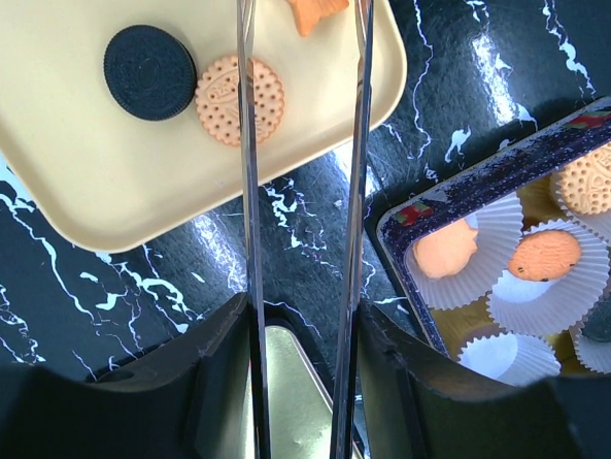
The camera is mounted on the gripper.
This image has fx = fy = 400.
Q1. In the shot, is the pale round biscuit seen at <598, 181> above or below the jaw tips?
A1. above

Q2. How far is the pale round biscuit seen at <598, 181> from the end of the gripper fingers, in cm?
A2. 20.7 cm

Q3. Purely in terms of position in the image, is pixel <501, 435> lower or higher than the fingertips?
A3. lower

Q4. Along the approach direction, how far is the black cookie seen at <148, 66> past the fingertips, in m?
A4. 0.123 m

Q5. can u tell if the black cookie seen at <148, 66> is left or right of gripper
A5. left

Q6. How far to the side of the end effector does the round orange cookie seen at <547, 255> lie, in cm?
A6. right: 15.0 cm

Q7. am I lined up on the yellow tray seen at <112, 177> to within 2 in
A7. no

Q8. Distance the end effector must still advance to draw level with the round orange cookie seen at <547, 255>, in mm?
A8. 78 mm

